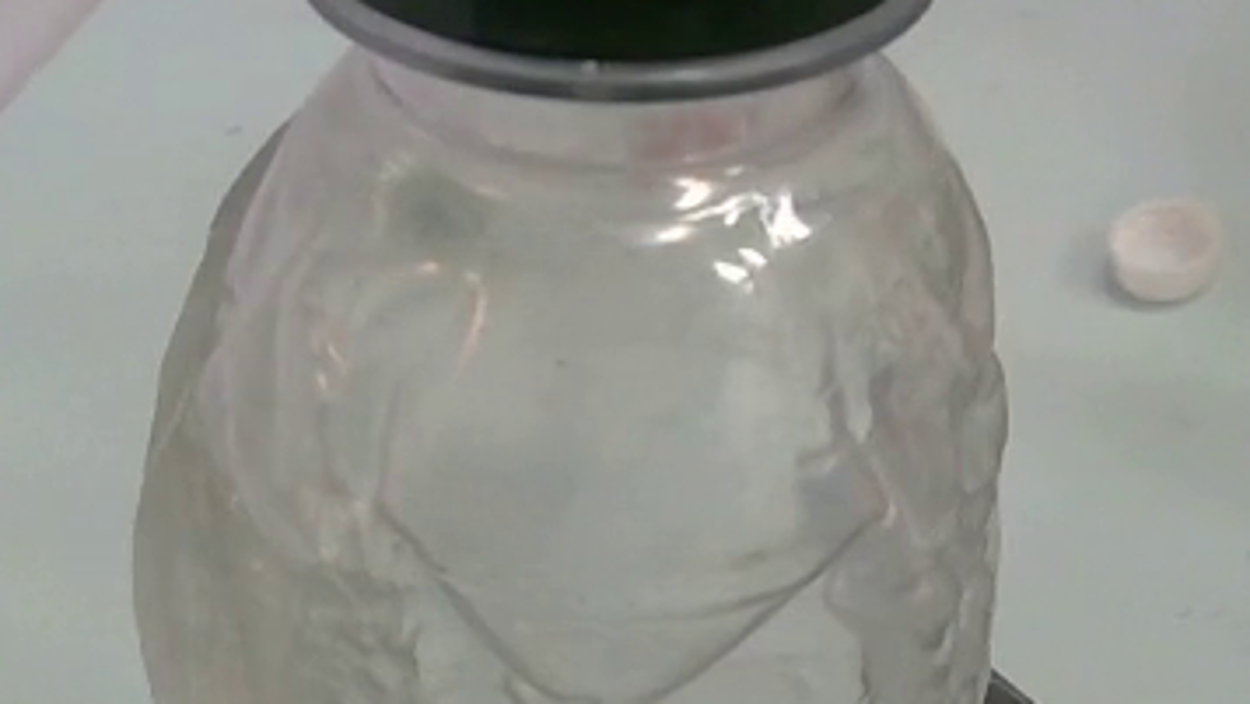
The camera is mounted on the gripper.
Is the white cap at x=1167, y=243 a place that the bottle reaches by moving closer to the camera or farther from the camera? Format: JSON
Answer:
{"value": "farther"}
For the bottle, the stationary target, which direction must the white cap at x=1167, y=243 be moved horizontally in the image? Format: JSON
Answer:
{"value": "left"}
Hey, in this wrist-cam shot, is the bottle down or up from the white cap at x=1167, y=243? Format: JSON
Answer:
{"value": "down"}
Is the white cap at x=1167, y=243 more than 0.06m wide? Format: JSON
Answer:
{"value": false}
